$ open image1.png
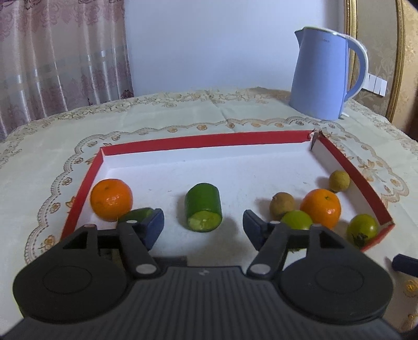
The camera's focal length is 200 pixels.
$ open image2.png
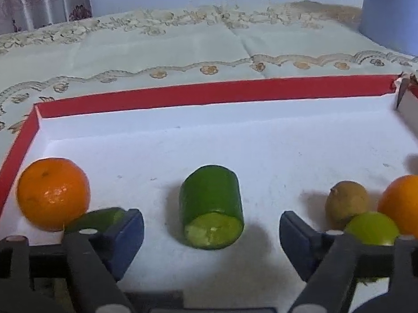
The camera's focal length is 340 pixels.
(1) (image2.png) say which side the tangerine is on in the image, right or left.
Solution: left
